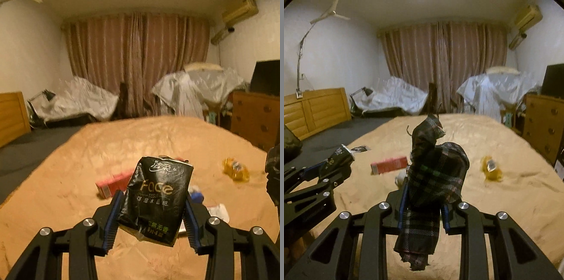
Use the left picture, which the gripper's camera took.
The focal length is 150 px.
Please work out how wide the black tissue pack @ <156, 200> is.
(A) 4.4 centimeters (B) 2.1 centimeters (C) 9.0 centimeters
(A)
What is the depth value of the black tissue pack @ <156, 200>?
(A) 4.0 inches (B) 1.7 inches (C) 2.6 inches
(A)
